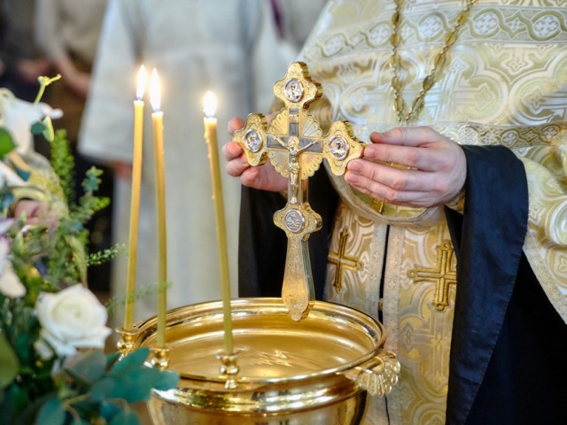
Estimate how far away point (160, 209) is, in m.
1.830
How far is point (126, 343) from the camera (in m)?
1.923
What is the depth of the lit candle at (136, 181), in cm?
186.5
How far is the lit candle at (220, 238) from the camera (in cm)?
182.4
